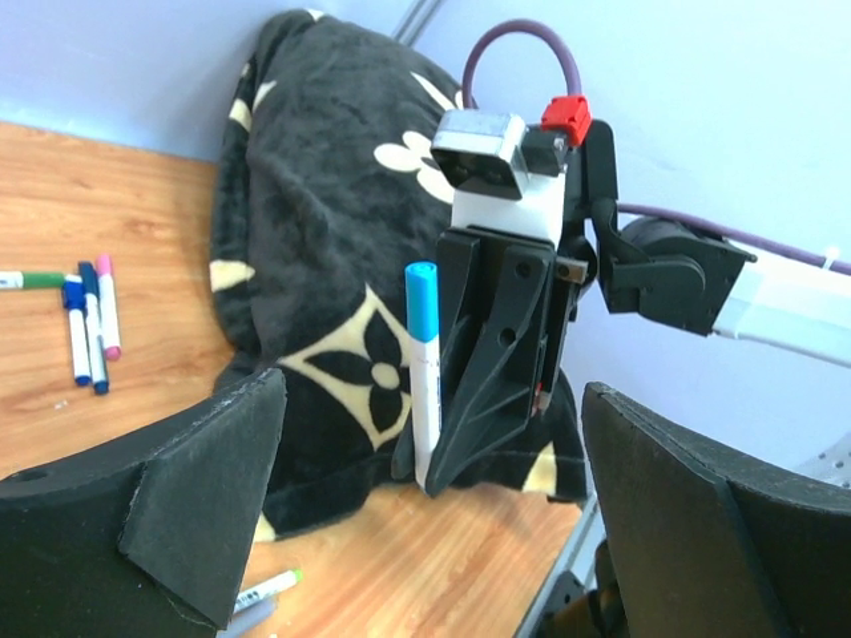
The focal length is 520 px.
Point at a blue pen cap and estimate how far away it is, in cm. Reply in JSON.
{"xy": [420, 275], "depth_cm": 19.6}
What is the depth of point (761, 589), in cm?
6.7
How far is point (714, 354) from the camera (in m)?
0.690
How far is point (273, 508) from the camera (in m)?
0.403
